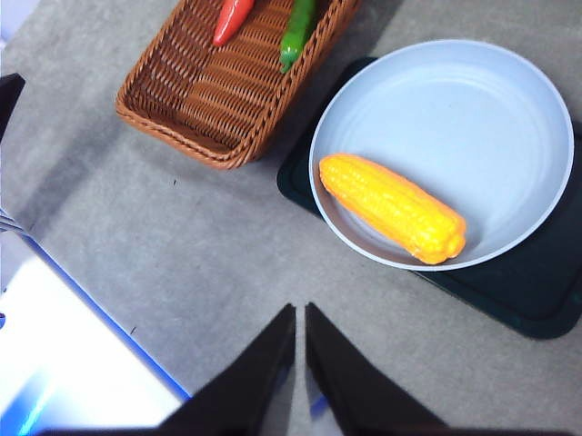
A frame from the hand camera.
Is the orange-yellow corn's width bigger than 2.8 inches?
No
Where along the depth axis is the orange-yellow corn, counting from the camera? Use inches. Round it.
12 inches
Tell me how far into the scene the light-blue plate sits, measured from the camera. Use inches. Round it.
14 inches
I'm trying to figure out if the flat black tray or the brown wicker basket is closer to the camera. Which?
The flat black tray
